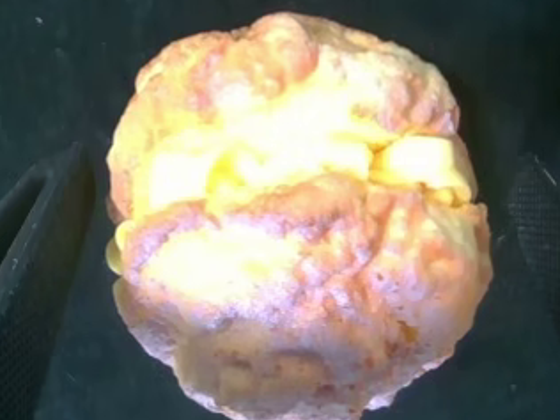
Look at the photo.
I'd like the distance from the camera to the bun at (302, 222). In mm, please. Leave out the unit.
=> 86
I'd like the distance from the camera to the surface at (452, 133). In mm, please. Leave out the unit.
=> 102
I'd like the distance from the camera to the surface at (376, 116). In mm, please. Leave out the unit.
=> 96
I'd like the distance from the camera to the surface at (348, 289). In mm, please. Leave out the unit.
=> 89
